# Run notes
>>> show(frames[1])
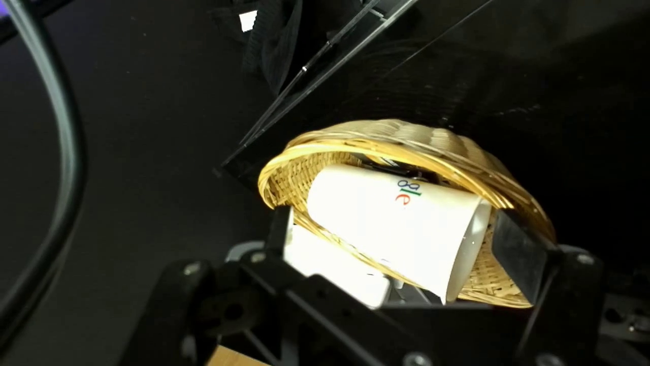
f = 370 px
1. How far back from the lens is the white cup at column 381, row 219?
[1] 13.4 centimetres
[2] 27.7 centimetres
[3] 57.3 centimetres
2
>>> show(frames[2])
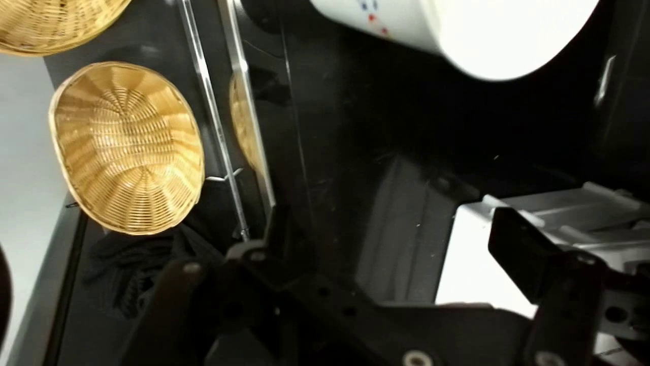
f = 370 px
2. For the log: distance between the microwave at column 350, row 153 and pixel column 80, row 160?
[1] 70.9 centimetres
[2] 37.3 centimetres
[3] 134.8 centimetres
2
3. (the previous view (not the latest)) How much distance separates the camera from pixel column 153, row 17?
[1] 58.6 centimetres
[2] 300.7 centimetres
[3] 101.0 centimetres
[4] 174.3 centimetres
1
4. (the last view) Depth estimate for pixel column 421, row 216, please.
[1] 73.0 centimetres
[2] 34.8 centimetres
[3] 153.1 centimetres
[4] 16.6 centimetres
2
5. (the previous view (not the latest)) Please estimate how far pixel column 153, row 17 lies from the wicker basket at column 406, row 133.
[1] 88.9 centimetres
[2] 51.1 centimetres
2
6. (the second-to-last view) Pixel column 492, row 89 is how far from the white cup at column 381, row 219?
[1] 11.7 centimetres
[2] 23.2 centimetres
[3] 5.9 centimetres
1
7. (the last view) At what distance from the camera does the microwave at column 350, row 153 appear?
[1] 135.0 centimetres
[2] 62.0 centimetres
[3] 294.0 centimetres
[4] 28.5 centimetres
4
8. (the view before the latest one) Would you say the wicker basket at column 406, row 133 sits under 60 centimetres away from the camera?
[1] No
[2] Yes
2
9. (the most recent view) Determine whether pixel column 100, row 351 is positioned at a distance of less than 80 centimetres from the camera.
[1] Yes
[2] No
1
